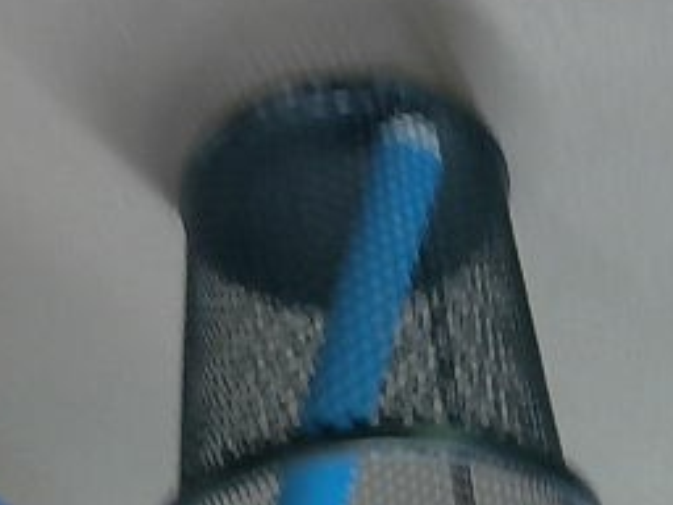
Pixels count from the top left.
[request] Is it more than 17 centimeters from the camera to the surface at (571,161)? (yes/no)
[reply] yes
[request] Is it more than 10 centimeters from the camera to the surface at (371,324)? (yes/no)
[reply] yes
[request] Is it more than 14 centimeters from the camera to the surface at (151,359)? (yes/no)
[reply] yes
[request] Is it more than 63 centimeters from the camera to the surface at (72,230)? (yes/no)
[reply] no
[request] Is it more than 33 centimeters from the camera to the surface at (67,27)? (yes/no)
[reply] no
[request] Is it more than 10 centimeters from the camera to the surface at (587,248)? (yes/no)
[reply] yes
